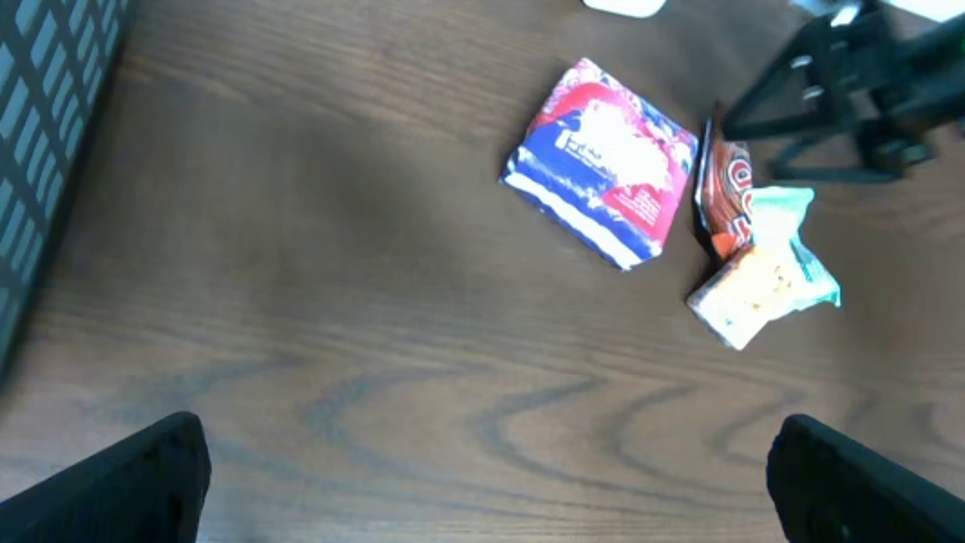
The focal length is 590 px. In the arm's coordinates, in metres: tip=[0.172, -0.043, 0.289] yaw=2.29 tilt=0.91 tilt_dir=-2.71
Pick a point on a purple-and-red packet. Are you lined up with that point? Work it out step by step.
Purple-and-red packet: at (601, 158)
Going straight down, the gripper lands at: (310, 475)
Offset right in the picture ≈ 0.184 m
Offset up in the picture ≈ 0.227 m
Picture right, in the arm's axes = (cos(yaw), sin(yaw)) = (cos(2.29), sin(2.29)) = (-0.659, 0.752)
Picture up, in the arm's axes = (-sin(yaw), cos(yaw)) = (-0.752, -0.659)
Move = offset right × picture right + offset up × picture up = 0.184 × (-0.659, 0.752) + 0.227 × (-0.752, -0.659) = (-0.292, -0.011) m
Goal = tip + move = (0.172, -0.043) + (-0.292, -0.011) = (-0.120, -0.054) m
Distance to move = √((-0.292)² + (-0.011)²) = 0.292 m
Lined up (within 0.02 m)? 0.292 ≥ 0.02, so no
